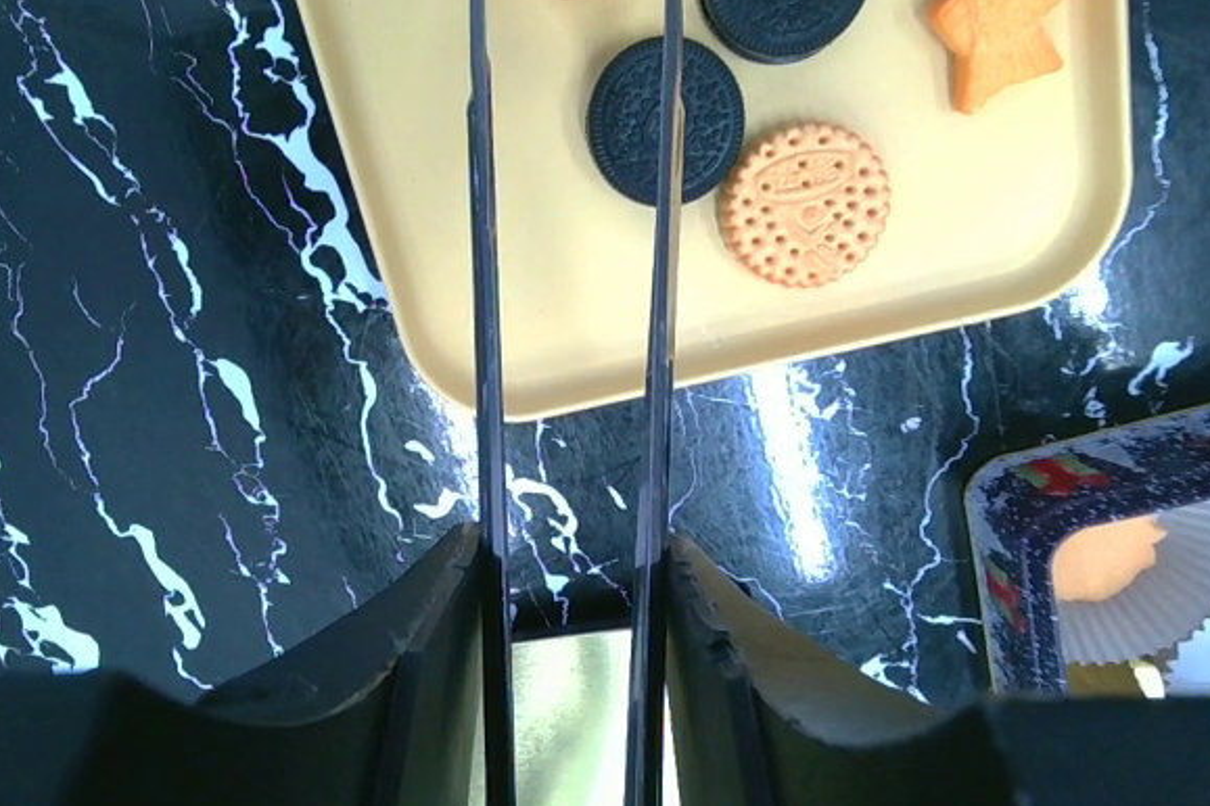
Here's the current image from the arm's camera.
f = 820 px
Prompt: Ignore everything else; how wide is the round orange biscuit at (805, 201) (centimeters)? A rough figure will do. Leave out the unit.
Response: 5

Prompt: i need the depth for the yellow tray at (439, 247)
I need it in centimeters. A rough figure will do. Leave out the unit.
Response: 25

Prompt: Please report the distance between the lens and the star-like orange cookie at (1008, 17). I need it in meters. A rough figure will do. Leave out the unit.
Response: 0.22

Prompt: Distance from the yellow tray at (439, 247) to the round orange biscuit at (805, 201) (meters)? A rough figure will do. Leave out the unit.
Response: 0.11

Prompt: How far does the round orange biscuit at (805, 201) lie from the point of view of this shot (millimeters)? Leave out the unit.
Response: 236

